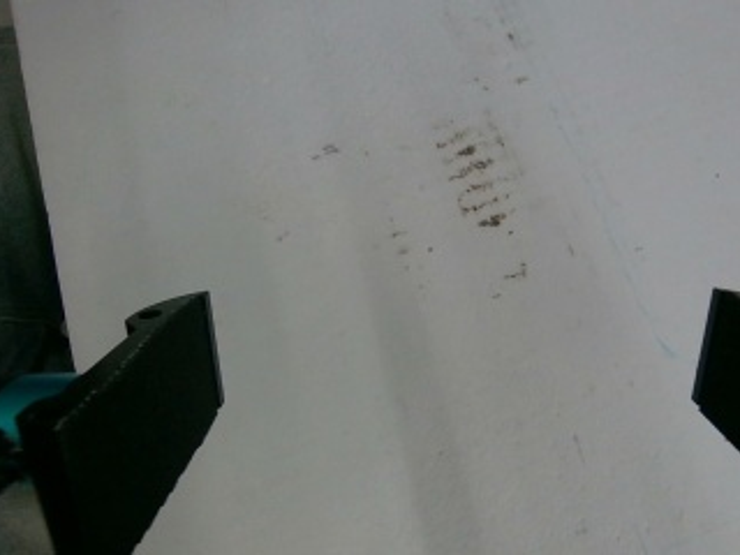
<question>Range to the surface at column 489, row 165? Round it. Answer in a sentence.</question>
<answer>The range from the camera to the surface at column 489, row 165 is 29 centimetres.</answer>
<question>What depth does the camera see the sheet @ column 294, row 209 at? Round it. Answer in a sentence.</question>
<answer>From the lens, the sheet @ column 294, row 209 is about 29 centimetres away.</answer>
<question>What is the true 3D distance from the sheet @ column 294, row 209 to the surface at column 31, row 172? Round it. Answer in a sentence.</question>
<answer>The 3D distance between the sheet @ column 294, row 209 and the surface at column 31, row 172 comes to 25 centimetres.</answer>
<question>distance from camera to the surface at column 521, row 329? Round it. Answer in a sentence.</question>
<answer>The surface at column 521, row 329 is at a depth of 27 centimetres.</answer>
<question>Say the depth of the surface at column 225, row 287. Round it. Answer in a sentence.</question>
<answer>From the viewpoint of this photo, the surface at column 225, row 287 is 28 centimetres away.</answer>
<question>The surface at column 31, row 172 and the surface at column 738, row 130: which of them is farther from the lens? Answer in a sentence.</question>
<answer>Between the surface at column 31, row 172 and the surface at column 738, row 130, the object deeper in the scene is the surface at column 31, row 172.</answer>
